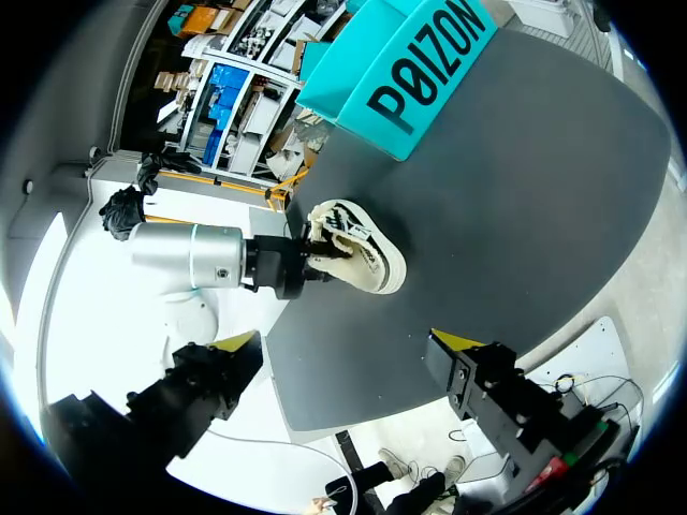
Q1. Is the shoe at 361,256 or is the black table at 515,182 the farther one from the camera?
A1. the shoe

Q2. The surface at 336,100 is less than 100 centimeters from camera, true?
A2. yes

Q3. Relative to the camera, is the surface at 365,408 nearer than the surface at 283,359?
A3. yes

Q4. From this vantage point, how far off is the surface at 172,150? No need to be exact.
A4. 168 centimeters

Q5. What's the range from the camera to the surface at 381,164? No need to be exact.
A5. 42 centimeters

